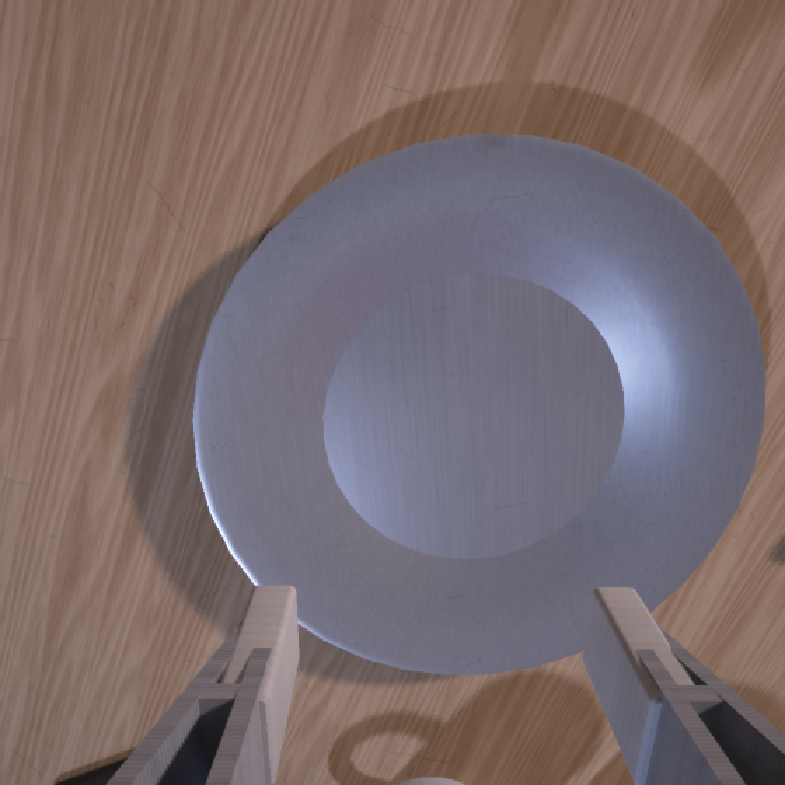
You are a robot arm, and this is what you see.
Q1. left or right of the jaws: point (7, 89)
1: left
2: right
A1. 1

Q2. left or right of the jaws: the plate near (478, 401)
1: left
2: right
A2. 2

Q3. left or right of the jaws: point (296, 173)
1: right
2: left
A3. 2

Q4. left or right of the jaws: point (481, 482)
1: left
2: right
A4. 2

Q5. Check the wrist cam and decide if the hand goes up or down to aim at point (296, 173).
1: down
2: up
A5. 2

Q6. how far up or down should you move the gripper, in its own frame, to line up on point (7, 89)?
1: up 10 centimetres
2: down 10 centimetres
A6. 1

